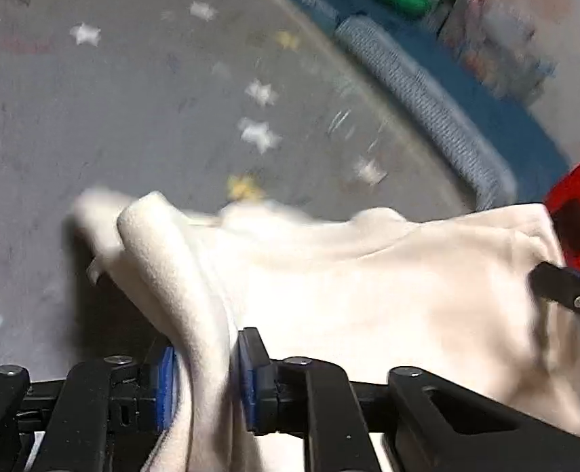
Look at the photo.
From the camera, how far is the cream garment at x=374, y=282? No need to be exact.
About 24 centimetres from the camera.
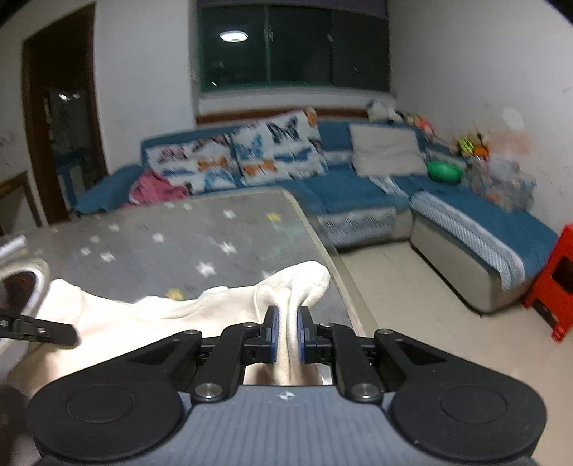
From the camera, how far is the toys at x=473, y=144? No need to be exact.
About 151 centimetres from the camera.
